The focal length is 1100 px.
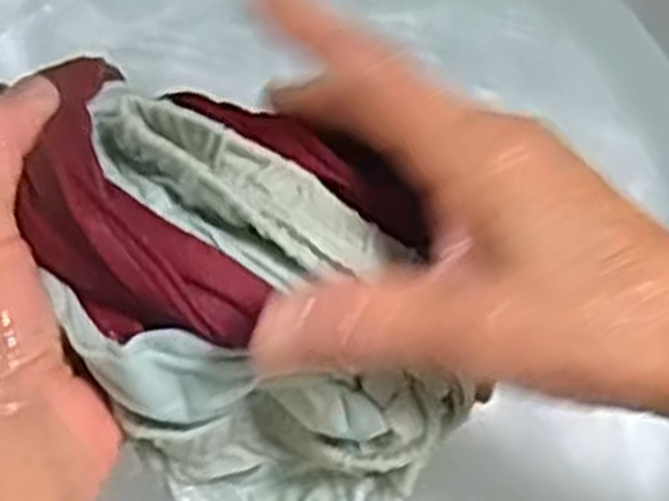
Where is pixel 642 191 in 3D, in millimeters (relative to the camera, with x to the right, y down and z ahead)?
(122, -23, 434)

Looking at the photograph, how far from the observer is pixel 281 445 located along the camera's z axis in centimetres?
33.2

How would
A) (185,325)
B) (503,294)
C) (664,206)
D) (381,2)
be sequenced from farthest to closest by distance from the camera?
(381,2) > (664,206) > (185,325) > (503,294)

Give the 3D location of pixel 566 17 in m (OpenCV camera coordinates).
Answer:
(0.095, -0.095, 0.449)

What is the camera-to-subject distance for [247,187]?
28.7cm

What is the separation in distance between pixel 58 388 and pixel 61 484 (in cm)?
2.4

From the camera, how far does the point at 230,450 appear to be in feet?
1.067

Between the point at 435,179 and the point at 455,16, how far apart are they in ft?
0.748

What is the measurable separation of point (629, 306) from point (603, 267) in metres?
0.011

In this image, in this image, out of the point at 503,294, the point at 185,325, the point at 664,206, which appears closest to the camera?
the point at 503,294

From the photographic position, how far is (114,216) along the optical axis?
26.9 cm

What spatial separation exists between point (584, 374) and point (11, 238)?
14.8 centimetres

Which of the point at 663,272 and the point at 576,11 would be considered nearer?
the point at 663,272

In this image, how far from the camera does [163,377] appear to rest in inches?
11.12

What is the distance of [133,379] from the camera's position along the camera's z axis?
0.281m

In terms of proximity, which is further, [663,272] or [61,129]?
[61,129]

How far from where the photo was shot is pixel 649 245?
10.01 inches

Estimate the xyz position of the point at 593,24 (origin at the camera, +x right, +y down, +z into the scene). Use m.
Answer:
(0.104, -0.091, 0.442)

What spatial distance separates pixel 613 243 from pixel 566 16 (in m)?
0.221

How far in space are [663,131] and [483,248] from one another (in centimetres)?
20.4

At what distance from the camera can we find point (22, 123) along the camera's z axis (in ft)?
0.962

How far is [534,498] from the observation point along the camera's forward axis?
39.6cm

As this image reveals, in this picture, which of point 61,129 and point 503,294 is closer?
point 503,294
